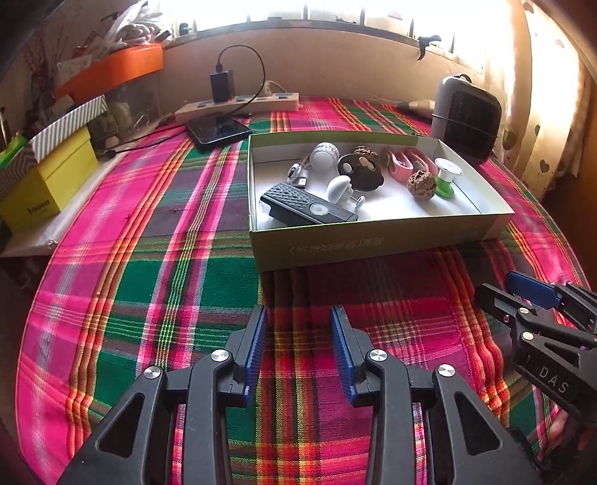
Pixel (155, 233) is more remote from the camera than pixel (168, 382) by 10.5 centimeters.
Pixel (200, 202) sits 19.5 centimeters from the camera.
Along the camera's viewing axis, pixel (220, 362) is 7.4 centimeters out.
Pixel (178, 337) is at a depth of 11.7 centimeters.
